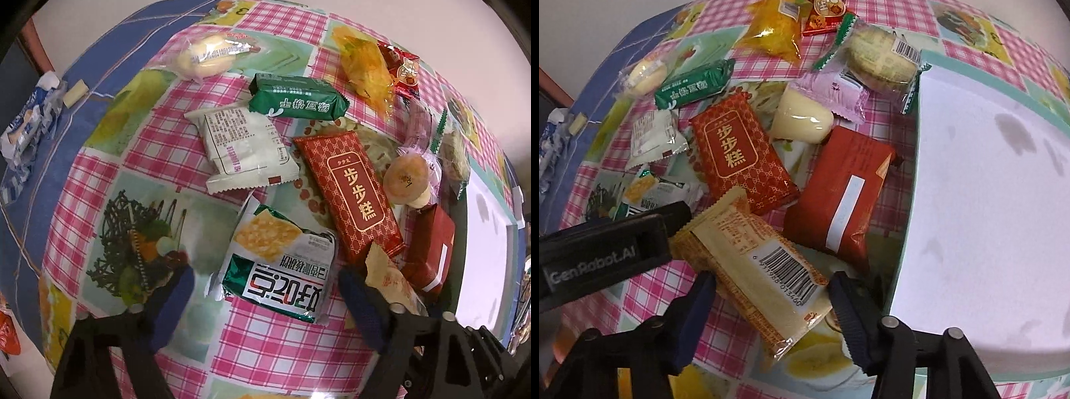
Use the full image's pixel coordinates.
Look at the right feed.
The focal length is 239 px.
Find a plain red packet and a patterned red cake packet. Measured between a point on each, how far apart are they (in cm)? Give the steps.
Plain red packet: at (839, 195), depth ≈ 12.7 cm
Patterned red cake packet: at (740, 155), depth ≈ 17.0 cm
Difference in the image plane ≈ 6.8 cm
Depth difference = 17.0 − 12.7 = 4.3 cm
Straight-line distance = √(difference in the image plane² + depth difference²) = √(6.8² + 4.3²) = 8.0 cm
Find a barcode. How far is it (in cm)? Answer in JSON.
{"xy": [788, 273], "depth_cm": 11.7}
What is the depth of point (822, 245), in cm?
13.4
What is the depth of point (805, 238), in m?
0.140
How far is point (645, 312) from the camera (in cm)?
16.4
